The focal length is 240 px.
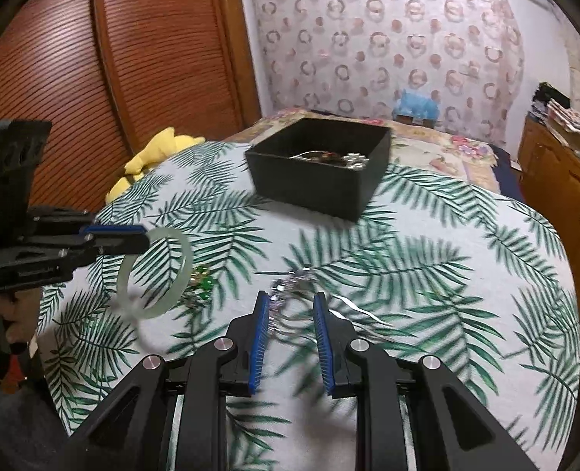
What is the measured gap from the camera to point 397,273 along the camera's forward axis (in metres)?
0.17

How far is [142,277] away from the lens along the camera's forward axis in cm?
20.7

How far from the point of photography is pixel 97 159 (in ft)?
2.25

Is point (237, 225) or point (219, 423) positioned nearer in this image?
point (219, 423)

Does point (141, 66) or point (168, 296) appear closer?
point (168, 296)

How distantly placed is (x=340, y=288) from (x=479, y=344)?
0.12m

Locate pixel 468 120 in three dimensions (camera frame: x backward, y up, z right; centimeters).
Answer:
(-132.5, 92.8, 141.2)

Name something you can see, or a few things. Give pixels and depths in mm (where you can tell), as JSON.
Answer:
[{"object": "wooden wardrobe", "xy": [119, 59]}, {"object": "silver strip", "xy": [358, 313], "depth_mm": 155}, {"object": "yellow plush toy", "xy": [154, 155], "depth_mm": 640}, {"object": "silver crystal bracelet", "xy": [289, 286]}]

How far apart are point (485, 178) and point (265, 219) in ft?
3.32

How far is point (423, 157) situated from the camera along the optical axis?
2.858 feet

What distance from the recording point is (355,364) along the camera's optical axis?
70mm

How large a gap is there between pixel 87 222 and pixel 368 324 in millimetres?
232

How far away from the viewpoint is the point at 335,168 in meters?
0.19

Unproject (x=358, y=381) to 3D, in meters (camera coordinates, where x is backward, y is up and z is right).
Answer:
(-0.063, -0.046, 0.022)

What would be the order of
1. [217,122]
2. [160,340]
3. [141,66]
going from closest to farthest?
[160,340] → [141,66] → [217,122]

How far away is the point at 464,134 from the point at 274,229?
2032 mm

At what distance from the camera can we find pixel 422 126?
56.32 inches

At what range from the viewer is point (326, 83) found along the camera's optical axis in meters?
1.76
